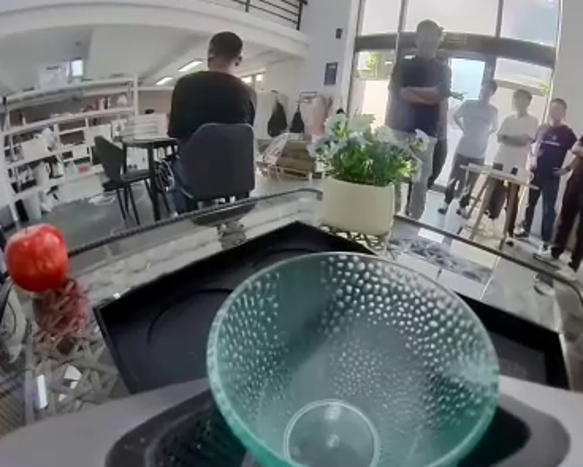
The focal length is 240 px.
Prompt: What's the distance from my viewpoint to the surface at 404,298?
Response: 0.087 metres.

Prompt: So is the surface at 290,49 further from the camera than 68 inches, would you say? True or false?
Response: True.

